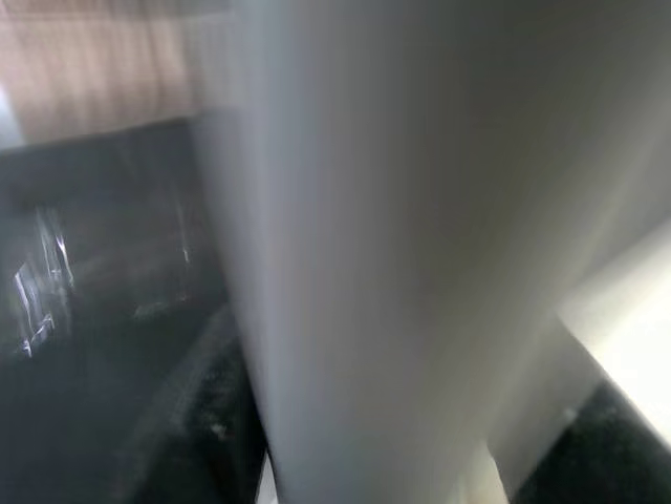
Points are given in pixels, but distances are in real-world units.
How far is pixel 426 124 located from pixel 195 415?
5.8 centimetres

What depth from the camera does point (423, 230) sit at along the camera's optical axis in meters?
0.088

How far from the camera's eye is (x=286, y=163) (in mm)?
69

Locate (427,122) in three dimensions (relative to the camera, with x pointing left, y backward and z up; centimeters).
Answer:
(-1.5, -6.7, 2.0)

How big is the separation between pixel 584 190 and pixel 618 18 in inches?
0.97

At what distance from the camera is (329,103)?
0.211 ft

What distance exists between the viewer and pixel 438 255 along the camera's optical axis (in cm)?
8.8

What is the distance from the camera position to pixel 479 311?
9.0 centimetres

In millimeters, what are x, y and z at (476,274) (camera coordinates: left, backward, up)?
(-27, -81, -5)

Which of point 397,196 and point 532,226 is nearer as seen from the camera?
point 532,226

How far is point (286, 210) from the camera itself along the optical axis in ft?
0.244

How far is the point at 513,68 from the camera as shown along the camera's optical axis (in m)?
0.050

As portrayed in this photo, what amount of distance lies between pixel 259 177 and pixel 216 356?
0.033 m

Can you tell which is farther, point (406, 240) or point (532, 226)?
point (406, 240)

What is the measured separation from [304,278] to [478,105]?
1.68 inches

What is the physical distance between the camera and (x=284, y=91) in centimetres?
6.3

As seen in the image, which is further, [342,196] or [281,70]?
[342,196]

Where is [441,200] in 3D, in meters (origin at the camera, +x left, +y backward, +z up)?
(-0.021, -0.084, 0.009)

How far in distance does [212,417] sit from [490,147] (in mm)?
58

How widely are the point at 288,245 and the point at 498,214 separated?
3.6 cm

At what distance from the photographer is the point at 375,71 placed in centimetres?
5.4
